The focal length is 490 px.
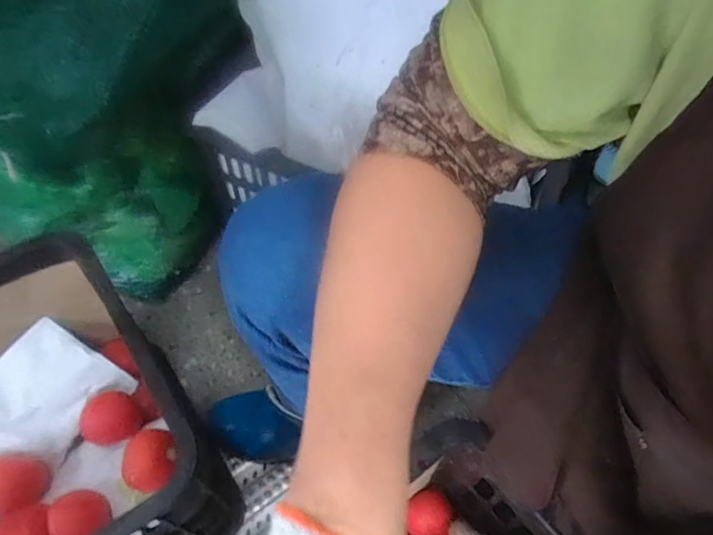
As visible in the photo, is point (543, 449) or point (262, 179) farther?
point (262, 179)

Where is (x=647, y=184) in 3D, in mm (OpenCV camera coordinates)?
(141, -40, 237)

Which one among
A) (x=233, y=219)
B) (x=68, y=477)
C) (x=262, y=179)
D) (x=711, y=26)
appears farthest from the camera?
(x=262, y=179)

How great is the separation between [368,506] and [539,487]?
248mm

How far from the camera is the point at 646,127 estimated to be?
9.01 inches

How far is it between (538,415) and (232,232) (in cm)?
26.4

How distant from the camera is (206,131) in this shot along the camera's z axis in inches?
30.55

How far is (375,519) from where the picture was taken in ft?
0.58

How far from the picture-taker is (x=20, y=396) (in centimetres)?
62.4

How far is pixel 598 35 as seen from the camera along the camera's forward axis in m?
0.20

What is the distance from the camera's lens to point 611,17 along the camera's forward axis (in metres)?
0.19

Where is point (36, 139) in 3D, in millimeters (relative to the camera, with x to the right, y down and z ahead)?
(-533, -210, 833)

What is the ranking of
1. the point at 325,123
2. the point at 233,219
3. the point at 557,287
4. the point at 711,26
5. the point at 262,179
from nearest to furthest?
the point at 711,26
the point at 233,219
the point at 557,287
the point at 262,179
the point at 325,123

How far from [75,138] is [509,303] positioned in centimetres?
83.8

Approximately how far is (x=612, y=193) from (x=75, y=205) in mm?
925

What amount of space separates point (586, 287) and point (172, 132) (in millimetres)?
864

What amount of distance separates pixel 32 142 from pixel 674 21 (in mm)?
931

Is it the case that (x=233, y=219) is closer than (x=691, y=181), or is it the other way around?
(x=691, y=181)

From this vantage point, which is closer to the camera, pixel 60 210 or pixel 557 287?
pixel 557 287

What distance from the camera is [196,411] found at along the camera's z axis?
0.78 metres

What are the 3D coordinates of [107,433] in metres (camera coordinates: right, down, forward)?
(-0.331, 0.222, 0.634)

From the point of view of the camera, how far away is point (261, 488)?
0.69 m

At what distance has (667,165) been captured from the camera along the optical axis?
8.67 inches
